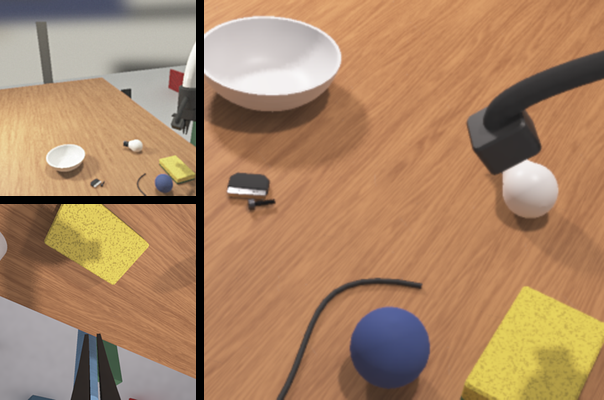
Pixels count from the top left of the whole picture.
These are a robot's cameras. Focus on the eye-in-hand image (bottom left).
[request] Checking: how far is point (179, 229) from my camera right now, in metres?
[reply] 0.207m
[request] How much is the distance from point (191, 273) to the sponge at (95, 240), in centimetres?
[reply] 16.8cm
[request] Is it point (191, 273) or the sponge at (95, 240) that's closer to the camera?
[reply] the sponge at (95, 240)
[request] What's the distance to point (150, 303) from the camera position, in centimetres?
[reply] 28.5cm
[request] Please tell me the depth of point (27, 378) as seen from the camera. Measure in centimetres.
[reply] 213.9cm
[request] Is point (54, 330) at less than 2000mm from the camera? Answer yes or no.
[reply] yes
